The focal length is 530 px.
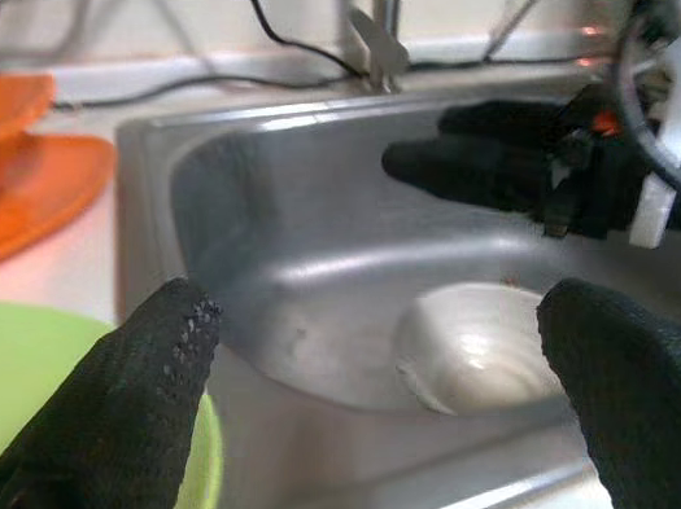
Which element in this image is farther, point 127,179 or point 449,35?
point 449,35

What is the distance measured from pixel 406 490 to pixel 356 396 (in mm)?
263

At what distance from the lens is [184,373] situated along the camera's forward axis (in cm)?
8.1

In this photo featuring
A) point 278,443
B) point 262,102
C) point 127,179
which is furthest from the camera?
point 262,102

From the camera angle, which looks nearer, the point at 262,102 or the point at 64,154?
the point at 64,154

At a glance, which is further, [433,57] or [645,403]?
[433,57]

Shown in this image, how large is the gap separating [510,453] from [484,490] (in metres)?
0.02

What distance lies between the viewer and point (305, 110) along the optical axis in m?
0.49

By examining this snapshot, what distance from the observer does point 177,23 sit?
500 mm

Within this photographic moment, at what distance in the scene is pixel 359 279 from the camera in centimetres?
55.3

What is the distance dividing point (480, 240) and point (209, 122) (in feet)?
1.07

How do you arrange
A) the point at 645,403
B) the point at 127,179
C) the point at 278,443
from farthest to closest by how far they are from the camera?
the point at 127,179, the point at 278,443, the point at 645,403

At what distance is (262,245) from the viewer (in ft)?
1.64

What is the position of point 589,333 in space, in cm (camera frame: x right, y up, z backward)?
(4.1, -1.3, -8.6)

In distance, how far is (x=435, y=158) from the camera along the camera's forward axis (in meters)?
0.24

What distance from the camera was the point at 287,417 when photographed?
20.2cm

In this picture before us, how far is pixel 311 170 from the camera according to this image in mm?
498

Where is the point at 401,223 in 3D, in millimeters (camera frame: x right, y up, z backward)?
(66, 33, -573)

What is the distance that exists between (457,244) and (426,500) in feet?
1.47

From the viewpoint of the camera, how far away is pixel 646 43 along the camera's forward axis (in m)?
0.19

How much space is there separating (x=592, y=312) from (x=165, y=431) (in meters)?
0.07

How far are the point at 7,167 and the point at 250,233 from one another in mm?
201

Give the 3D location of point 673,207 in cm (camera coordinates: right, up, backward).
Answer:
(12.4, 1.7, -19.6)
